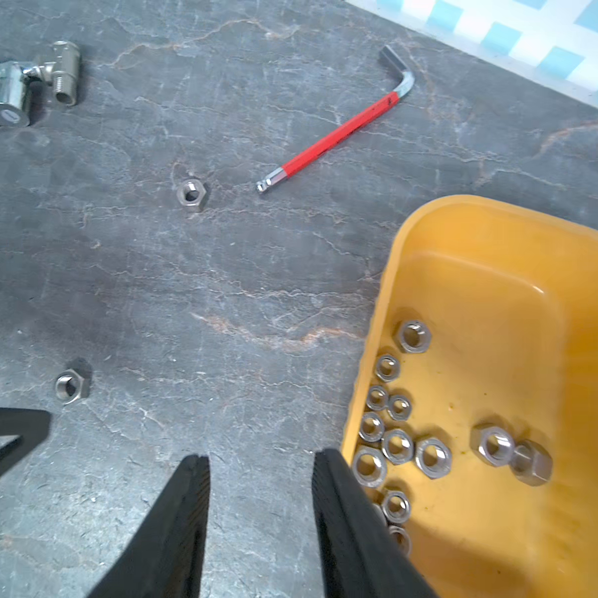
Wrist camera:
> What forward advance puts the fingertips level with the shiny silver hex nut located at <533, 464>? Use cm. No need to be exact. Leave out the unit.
9
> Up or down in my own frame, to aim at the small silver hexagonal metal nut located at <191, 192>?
up
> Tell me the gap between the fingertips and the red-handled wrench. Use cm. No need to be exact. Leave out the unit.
37
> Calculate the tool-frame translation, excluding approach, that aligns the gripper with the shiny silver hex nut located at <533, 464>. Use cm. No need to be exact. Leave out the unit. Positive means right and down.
[18, 11]
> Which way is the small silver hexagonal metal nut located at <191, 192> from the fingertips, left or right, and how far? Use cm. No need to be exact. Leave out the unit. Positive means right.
-7
